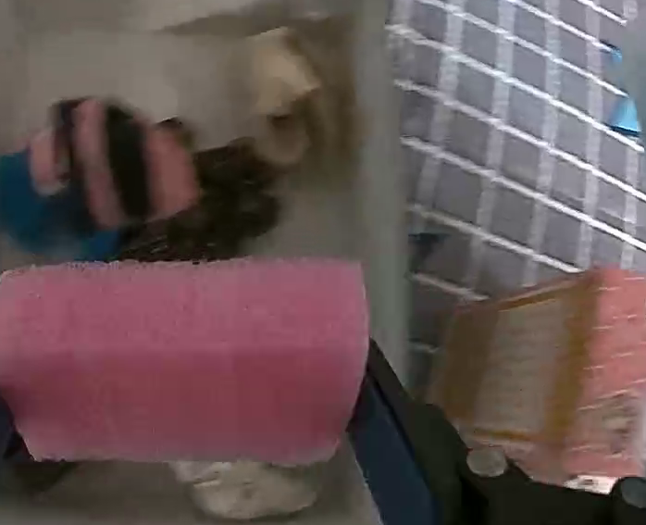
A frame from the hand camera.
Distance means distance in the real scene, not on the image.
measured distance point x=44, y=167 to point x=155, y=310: 0.157 m
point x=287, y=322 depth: 0.092 m
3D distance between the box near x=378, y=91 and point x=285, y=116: 0.050 m
